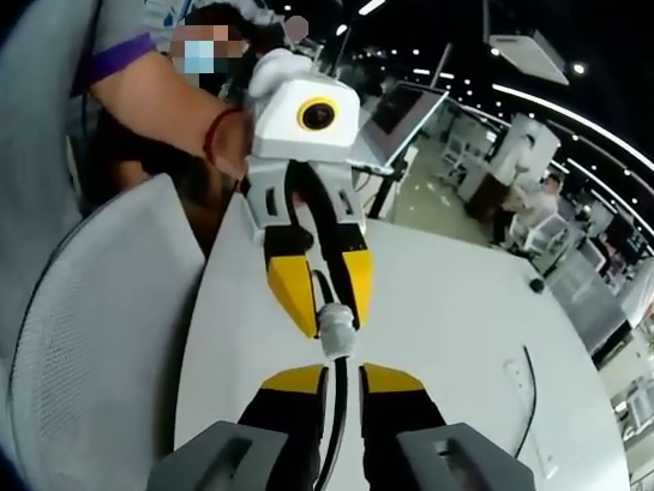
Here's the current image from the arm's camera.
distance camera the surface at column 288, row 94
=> 0.144 m or so.
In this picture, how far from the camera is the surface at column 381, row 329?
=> I'd estimate 0.398 m.
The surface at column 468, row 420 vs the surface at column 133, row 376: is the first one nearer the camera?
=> no
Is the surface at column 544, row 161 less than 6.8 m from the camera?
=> yes
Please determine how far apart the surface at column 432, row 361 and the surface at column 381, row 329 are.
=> The distance is about 0.108 m.
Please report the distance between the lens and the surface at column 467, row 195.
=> It's roughly 3.636 m from the lens.
